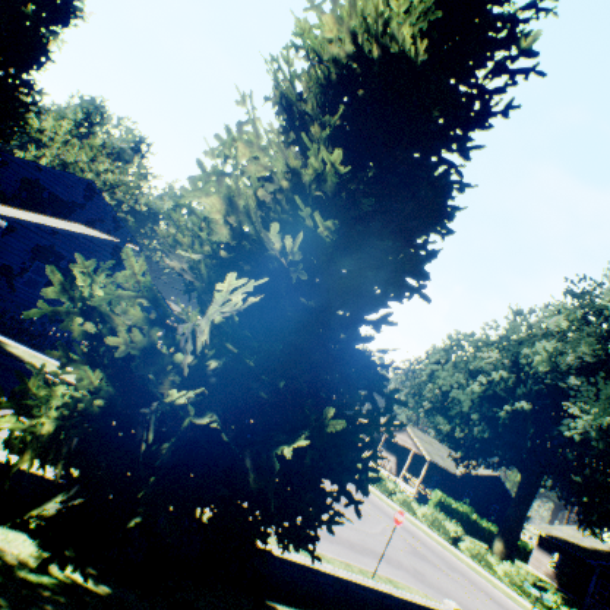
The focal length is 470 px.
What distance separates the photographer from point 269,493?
646cm

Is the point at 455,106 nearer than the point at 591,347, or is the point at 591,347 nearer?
the point at 455,106

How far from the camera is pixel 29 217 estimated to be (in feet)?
87.3

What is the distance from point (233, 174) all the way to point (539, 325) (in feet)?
121

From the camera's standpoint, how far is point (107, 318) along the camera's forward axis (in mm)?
8154

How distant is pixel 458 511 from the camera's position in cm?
4573

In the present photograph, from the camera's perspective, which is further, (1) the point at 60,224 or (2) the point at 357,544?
(1) the point at 60,224

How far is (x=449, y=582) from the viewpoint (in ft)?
71.3

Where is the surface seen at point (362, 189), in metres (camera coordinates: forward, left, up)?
(9.05, -1.14, 2.30)

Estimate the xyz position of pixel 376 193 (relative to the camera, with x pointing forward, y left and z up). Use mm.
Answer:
(9209, -1453, 2254)

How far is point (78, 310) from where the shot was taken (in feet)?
26.3

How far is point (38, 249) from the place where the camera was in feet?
83.4

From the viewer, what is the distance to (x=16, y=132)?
21326 mm

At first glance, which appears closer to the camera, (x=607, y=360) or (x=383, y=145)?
(x=383, y=145)

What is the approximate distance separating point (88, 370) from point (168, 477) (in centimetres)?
199

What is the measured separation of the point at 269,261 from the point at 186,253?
61.6 inches

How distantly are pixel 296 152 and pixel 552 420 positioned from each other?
102ft

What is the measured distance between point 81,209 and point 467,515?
1762 inches

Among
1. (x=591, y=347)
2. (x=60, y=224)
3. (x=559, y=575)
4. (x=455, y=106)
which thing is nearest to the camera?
(x=455, y=106)

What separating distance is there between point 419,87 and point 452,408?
109 ft

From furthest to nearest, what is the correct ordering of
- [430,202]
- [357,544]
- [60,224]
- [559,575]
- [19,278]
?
1. [559,575]
2. [60,224]
3. [19,278]
4. [357,544]
5. [430,202]

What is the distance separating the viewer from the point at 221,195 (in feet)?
26.2

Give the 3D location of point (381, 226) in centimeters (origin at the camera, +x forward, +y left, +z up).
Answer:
(915, -153, 159)
